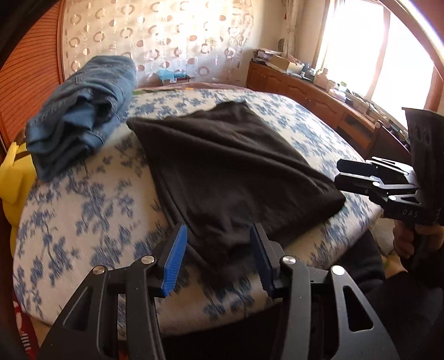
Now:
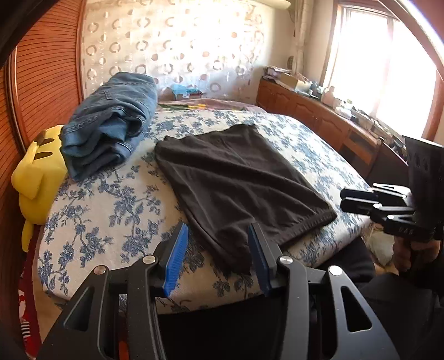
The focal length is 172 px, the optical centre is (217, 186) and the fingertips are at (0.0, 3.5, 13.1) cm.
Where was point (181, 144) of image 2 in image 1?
[160, 125]
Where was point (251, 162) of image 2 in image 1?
[244, 143]
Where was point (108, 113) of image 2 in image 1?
[73, 99]
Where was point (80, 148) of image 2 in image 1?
[46, 143]
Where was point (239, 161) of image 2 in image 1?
[229, 141]
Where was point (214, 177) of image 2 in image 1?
[200, 163]
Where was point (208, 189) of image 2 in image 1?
[193, 179]
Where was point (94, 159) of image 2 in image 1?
[61, 153]
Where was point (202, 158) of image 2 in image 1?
[184, 140]
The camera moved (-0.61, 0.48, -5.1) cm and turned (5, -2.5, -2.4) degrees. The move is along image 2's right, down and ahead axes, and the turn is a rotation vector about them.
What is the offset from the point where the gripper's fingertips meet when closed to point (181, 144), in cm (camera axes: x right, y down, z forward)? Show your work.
Match in image 1: (160, 125)
Lens distortion: small
Without the rotation = (160, 125) rotated by (-5, 2.5, 2.4) degrees = (172, 140)
Disparity in x = 172 − 181 = -9 px, too small to triangulate
Depth by eye ≈ 30.3 cm
Right of the camera ≈ -6.6 cm
Down from the camera ≈ -7.7 cm
Offset = (right, down, depth) − fingertips = (-6.6, -7.7, 30.3) − (0.0, 3.5, 13.1) = (-6.6, -11.2, 17.2) cm
Between the fingers? no
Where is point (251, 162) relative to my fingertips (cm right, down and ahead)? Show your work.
Match in image 1: (244, 143)
Lens distortion: small
Without the rotation = (244, 143) rotated by (-5, 2.5, 2.4) degrees = (253, 160)
Disparity in x = 253 − 251 = 2 px, too small to triangulate
Depth by eye ≈ 28.4 cm
Right of the camera ≈ 5.8 cm
Down from the camera ≈ -4.0 cm
Offset = (right, down, depth) − fingertips = (5.8, -4.0, 28.4) − (0.0, 3.5, 13.1) = (5.8, -7.5, 15.3) cm
Between the fingers? no
